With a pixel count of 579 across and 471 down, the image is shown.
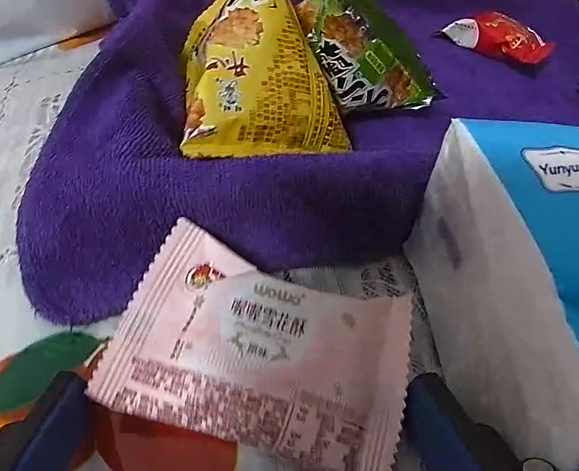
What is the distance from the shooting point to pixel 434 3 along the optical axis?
273 millimetres

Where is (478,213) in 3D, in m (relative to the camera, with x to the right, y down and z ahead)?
(0.046, -0.006, 0.102)

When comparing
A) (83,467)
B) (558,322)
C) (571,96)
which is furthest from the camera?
(571,96)

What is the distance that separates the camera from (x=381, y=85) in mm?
166

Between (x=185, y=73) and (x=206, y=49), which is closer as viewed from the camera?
(x=206, y=49)

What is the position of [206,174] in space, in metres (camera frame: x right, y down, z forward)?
(-0.022, -0.016, 0.116)

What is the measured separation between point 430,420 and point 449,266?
42 millimetres

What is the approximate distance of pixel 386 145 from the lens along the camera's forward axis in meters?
0.18

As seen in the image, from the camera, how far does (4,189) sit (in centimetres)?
15.7

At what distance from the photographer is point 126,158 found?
11.5 centimetres

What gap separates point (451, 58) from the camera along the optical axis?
0.778ft

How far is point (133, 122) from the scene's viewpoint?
0.13 meters

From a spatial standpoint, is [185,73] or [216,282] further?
[185,73]

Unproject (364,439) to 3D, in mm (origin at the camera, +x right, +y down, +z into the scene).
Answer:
(20, 51, 103)

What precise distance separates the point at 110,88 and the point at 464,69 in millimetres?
191

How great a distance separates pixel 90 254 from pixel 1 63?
20.6 cm

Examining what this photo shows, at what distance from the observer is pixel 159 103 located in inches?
5.88

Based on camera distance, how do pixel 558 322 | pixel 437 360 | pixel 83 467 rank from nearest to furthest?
pixel 558 322, pixel 83 467, pixel 437 360

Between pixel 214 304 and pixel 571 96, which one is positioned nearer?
pixel 214 304

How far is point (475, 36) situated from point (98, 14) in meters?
0.23

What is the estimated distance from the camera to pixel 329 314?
0.12 metres

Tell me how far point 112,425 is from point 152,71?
0.12m

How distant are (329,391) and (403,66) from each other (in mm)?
123
